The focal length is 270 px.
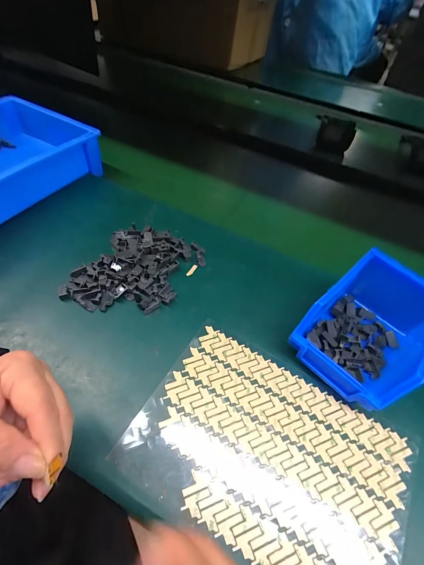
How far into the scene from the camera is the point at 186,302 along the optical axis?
33.9cm

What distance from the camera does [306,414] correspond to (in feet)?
0.859

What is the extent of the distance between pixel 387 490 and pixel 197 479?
0.569ft

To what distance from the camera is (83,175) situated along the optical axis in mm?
464

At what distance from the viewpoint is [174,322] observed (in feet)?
1.038

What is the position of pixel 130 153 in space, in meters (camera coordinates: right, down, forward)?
(-0.169, -0.255, 0.576)

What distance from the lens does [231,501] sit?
0.208m

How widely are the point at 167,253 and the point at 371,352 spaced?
0.281 meters

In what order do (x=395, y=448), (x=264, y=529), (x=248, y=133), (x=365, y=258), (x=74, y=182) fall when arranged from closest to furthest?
(x=264, y=529), (x=395, y=448), (x=365, y=258), (x=74, y=182), (x=248, y=133)

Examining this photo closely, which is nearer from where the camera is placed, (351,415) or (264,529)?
(264,529)

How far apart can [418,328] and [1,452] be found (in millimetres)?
398

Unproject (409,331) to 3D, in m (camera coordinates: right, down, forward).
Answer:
(0.233, 0.063, 0.325)

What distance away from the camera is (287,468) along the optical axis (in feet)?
0.750

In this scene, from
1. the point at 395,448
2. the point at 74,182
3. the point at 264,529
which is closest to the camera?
the point at 264,529

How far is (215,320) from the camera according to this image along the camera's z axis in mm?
324

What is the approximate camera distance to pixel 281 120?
2.441 feet

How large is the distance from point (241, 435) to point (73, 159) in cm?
45.6

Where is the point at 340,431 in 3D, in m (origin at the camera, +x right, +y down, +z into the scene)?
(0.128, 0.152, 0.255)

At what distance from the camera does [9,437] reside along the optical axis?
129 mm

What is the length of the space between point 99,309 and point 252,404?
20.9 cm

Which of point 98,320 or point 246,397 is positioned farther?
point 98,320

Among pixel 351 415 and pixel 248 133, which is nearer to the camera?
pixel 351 415

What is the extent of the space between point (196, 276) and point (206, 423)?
0.191 meters
